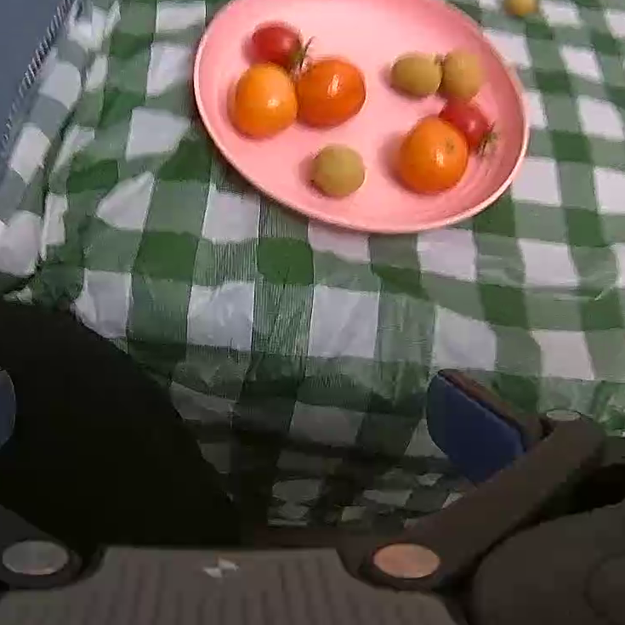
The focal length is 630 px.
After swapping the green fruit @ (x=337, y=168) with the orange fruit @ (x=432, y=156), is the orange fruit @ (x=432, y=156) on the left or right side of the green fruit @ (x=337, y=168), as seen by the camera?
Left.
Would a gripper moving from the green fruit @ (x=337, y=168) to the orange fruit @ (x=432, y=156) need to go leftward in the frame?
No.
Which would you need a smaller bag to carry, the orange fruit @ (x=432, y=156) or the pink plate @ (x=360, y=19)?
The orange fruit.
